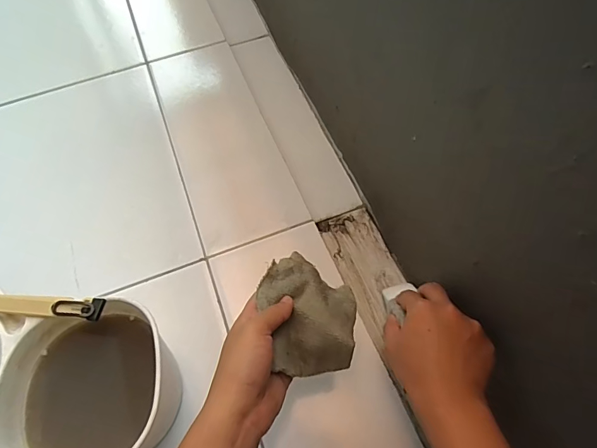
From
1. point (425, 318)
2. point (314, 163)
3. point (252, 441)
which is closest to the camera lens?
point (252, 441)

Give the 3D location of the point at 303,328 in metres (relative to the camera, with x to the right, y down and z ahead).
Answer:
(0.004, 0.090, 0.353)

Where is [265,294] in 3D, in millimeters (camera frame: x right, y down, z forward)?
(-30, 63, 361)

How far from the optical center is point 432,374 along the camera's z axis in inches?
12.91

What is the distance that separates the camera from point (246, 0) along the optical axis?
0.757m

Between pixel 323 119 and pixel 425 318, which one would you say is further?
pixel 323 119

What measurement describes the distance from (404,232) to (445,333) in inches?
6.37

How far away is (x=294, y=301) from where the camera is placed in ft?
1.182

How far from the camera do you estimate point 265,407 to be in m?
0.301

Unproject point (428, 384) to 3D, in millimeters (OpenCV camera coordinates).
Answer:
(101, 125, 327)

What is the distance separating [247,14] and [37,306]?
0.629 metres

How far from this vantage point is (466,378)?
32.6 cm

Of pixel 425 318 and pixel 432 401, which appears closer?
pixel 432 401

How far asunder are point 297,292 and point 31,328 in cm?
24.9

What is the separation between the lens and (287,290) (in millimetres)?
363

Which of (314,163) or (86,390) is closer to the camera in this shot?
(86,390)

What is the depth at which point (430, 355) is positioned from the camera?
336mm

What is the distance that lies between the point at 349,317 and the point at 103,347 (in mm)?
273

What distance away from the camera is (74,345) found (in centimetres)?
40.6

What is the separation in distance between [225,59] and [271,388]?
570 mm

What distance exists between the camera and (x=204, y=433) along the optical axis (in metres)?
0.275

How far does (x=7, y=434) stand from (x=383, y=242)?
439 millimetres

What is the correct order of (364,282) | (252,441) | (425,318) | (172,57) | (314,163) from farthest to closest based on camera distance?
(172,57) → (314,163) → (364,282) → (425,318) → (252,441)
